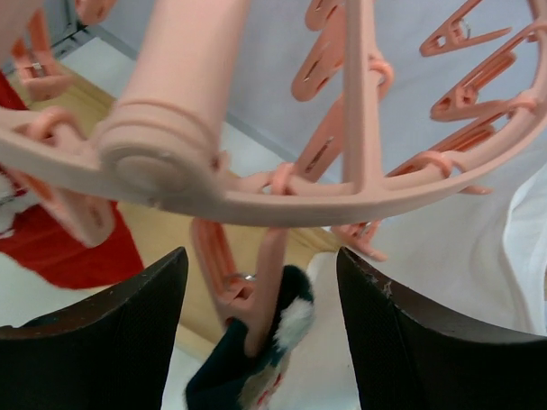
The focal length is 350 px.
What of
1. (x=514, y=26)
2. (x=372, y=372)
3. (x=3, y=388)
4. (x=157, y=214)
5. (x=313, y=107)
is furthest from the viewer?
(x=313, y=107)

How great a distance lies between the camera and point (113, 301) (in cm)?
8.8

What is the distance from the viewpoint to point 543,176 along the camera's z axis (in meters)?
0.238

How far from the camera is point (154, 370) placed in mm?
104

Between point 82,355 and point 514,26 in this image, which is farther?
point 514,26

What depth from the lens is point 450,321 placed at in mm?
76

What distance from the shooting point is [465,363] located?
0.054 m

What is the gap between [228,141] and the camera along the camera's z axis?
2.003ft

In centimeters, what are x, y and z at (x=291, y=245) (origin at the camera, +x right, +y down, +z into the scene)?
(2.8, 6.4, 55.8)

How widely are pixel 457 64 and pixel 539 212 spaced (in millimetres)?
281

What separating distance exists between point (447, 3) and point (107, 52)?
0.524 m

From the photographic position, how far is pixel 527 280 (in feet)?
0.584

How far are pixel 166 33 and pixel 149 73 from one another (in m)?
0.011

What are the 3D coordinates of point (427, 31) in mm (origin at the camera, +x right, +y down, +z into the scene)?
(183, -205, 417)

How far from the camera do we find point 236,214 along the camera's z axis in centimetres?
8.8

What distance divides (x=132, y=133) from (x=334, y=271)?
1.389 feet

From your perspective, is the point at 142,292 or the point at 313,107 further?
the point at 313,107

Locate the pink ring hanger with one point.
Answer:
(360, 193)
